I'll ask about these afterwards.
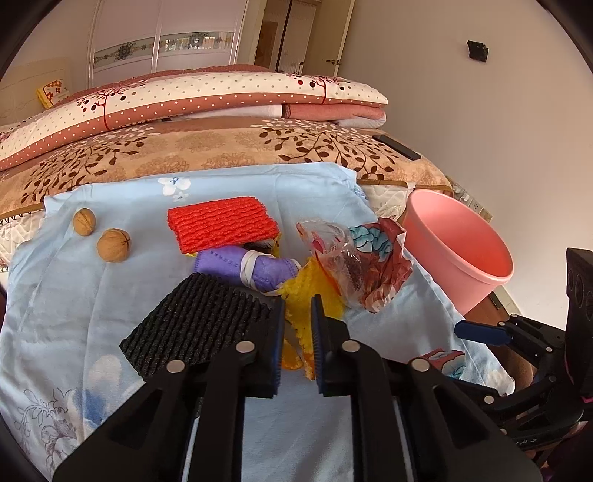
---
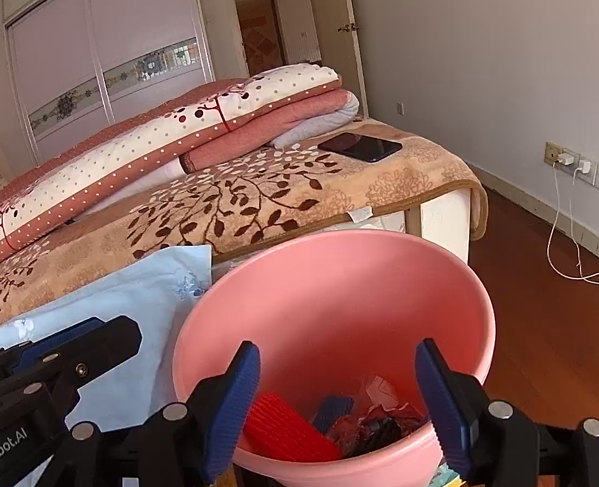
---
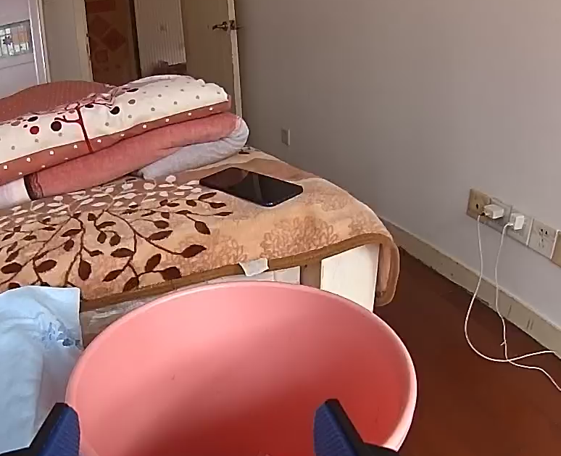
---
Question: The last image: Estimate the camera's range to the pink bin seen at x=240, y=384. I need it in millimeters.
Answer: about 382 mm

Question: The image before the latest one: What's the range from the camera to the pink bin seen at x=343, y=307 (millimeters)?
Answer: about 330 mm

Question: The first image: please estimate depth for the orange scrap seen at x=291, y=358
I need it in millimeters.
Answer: about 134 mm

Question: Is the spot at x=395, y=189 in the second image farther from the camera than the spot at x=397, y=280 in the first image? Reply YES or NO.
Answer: YES

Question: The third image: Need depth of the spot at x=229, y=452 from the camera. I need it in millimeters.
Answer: about 399 mm

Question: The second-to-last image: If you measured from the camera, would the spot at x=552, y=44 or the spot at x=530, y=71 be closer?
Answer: the spot at x=552, y=44

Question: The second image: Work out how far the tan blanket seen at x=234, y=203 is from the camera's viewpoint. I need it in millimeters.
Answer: about 480 mm

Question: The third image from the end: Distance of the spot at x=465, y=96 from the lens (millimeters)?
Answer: about 909 mm

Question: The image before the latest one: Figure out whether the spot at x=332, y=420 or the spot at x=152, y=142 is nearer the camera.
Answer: the spot at x=332, y=420

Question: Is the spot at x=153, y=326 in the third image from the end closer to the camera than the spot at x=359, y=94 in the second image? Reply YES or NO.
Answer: YES

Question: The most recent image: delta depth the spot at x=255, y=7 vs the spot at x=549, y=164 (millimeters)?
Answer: about 1259 mm

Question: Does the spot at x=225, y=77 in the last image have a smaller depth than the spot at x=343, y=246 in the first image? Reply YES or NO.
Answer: NO

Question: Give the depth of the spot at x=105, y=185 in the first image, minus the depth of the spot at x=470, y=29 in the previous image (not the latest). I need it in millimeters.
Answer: -904 mm

